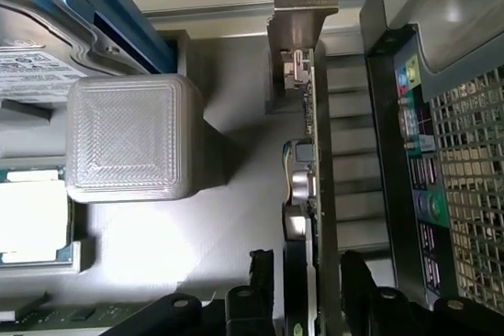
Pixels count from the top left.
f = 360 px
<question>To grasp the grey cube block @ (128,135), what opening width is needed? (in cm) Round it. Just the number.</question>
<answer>3</answer>
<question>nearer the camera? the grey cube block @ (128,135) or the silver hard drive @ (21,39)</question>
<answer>grey cube block</answer>
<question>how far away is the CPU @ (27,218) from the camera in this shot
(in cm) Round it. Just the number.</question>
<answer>20</answer>
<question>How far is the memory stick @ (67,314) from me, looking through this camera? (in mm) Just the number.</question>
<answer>197</answer>
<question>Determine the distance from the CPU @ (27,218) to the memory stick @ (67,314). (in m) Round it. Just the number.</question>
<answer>0.06</answer>
